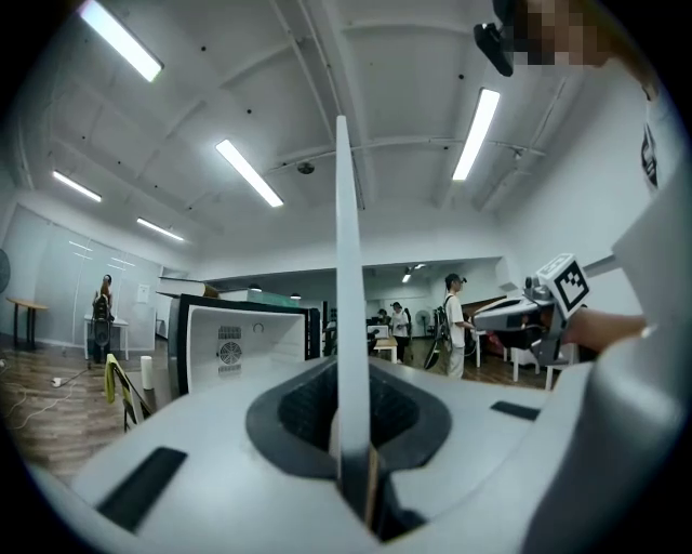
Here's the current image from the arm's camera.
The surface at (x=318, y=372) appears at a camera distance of 0.09 m.
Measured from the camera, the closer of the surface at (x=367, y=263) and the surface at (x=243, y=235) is the surface at (x=367, y=263).
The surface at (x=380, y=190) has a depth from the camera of 2.90 m.
